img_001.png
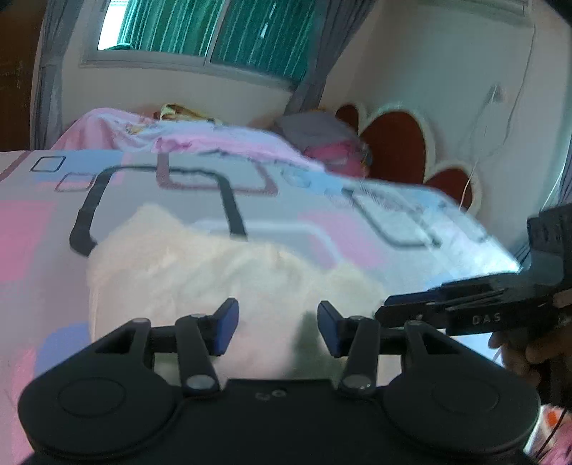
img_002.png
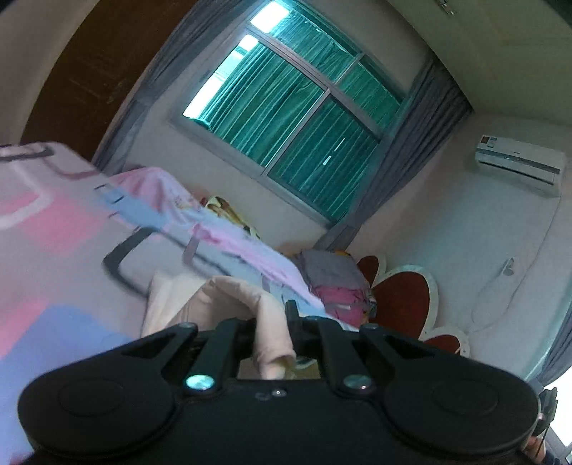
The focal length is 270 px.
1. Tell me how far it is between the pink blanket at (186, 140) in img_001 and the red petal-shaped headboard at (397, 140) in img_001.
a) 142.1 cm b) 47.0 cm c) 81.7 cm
a) 142.1 cm
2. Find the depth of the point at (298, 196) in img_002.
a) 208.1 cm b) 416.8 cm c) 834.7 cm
a) 208.1 cm
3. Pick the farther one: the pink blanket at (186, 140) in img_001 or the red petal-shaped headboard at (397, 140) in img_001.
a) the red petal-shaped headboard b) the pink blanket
a) the red petal-shaped headboard
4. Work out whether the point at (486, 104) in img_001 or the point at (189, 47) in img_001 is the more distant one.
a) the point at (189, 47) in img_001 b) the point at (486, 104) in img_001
a) the point at (189, 47) in img_001
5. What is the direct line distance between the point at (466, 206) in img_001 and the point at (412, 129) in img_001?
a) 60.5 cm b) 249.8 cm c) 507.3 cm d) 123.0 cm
a) 60.5 cm
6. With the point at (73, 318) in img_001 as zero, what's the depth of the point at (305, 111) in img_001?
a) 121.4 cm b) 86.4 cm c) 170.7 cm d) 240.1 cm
c) 170.7 cm
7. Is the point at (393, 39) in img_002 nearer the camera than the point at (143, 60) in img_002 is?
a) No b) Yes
a) No
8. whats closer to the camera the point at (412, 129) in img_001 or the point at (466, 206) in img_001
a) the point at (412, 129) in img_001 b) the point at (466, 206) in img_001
b) the point at (466, 206) in img_001
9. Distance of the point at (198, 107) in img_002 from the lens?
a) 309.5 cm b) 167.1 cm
b) 167.1 cm
